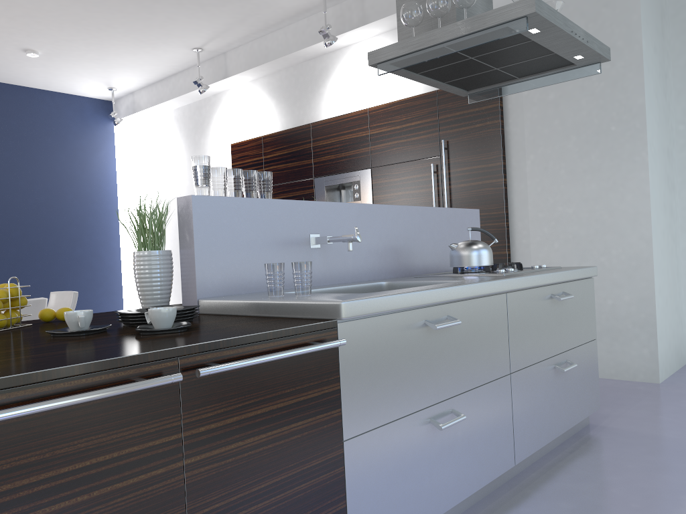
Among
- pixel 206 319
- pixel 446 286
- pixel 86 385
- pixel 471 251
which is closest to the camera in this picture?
pixel 86 385

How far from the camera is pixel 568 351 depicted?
3.08 metres

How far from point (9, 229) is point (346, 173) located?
461cm

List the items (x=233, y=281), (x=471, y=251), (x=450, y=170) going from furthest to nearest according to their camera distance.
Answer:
(x=450, y=170)
(x=471, y=251)
(x=233, y=281)

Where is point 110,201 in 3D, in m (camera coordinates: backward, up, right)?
(-8.69, 0.82, -3.40)

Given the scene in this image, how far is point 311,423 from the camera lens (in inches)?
65.4

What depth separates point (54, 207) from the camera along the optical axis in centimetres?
809

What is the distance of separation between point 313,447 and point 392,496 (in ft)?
1.41

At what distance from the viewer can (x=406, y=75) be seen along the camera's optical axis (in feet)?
10.9

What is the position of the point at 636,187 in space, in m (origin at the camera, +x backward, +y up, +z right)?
(-4.35, 0.51, 2.15)

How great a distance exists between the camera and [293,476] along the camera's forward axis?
1.60 m

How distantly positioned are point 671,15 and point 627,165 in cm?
157

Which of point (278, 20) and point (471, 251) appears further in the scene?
point (278, 20)

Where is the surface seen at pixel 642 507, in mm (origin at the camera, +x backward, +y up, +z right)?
(-2317, -979, 1167)

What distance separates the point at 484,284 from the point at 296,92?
4.81 m

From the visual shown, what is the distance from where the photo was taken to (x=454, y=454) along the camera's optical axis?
7.28ft

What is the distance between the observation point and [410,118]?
5.57 meters

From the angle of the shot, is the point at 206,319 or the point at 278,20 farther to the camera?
the point at 278,20

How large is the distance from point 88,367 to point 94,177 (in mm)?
8050

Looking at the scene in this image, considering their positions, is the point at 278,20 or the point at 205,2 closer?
the point at 205,2

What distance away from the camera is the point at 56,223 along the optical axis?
26.6ft

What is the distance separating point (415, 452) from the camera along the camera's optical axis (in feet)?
6.67

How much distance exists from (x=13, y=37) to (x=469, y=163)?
4.89m
